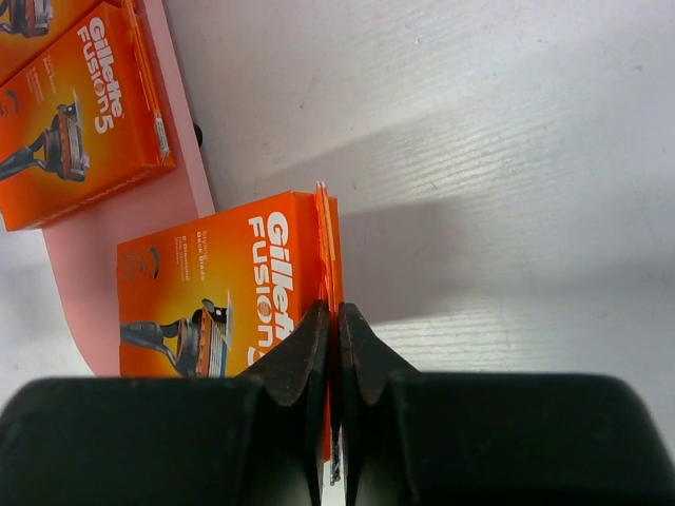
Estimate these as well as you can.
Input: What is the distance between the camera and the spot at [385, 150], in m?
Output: The camera is 0.226 metres from the spot at [385, 150].
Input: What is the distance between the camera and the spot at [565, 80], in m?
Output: The camera is 0.183 metres from the spot at [565, 80].
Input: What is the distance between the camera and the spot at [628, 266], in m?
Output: The camera is 0.181 metres from the spot at [628, 266].
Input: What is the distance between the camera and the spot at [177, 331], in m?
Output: The camera is 0.211 metres from the spot at [177, 331].
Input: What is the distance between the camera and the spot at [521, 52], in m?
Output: The camera is 0.190 metres from the spot at [521, 52].
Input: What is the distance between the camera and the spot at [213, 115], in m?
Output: The camera is 0.276 metres from the spot at [213, 115].
